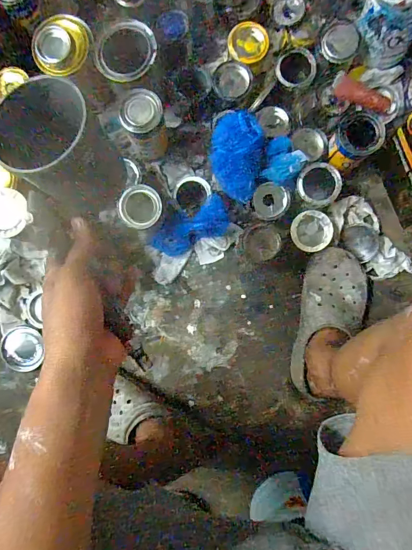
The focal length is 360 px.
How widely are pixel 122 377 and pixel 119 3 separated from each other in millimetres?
691

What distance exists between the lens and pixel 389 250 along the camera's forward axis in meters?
0.705

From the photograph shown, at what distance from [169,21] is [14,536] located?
0.769 m

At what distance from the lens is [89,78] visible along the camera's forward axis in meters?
0.646

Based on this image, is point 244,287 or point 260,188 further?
point 244,287

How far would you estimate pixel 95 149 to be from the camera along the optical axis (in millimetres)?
697

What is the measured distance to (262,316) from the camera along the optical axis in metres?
0.727

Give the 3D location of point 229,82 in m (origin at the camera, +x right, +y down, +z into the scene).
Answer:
(0.044, -0.351, 0.665)

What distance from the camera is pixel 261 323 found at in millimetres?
726

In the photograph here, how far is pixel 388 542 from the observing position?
297mm

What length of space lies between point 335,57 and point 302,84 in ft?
0.234

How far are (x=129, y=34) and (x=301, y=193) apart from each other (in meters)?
0.391

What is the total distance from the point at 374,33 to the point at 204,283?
52.7 cm

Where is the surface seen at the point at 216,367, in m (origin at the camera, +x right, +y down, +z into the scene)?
(0.021, 0.182, 0.716)

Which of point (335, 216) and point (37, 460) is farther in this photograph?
point (335, 216)

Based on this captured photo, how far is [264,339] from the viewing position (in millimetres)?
724

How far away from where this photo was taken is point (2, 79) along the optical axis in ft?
1.938

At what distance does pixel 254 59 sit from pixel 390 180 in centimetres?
33.8

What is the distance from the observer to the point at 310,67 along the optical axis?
0.661 meters

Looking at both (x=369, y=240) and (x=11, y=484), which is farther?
(x=369, y=240)

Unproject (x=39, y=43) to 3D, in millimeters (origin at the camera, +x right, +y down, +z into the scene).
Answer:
(-270, -376, 593)
